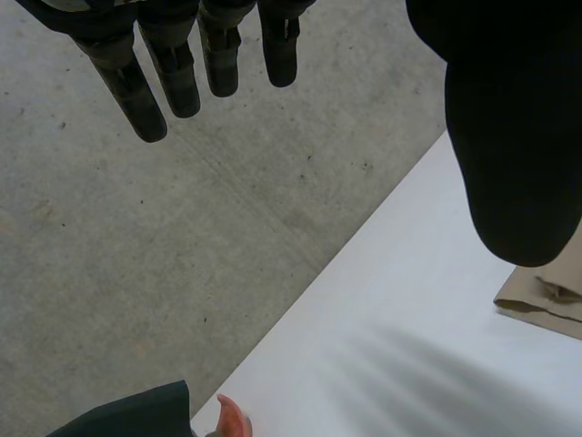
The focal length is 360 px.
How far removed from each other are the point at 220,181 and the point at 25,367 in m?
0.42

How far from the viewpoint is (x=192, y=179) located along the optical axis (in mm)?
622

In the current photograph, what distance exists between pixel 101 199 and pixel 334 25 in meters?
0.54

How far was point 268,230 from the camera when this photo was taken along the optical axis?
25.79 inches

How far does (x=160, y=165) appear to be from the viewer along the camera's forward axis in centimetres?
60.8

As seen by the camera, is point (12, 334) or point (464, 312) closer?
point (464, 312)

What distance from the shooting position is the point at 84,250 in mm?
573

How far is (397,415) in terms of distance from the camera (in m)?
0.28

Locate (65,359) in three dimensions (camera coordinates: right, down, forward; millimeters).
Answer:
(-359, 219, 562)

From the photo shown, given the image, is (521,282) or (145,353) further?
(145,353)

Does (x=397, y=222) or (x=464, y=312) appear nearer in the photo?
(x=464, y=312)

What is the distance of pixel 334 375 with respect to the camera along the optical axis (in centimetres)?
38.2

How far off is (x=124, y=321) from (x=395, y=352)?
1.484 feet

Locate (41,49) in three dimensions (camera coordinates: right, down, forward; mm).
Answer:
(-399, -274, 564)

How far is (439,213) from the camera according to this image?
1.583 feet

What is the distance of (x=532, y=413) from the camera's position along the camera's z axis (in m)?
0.21

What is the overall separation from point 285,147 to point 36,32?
17.29 inches

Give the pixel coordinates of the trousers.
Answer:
(546, 295)
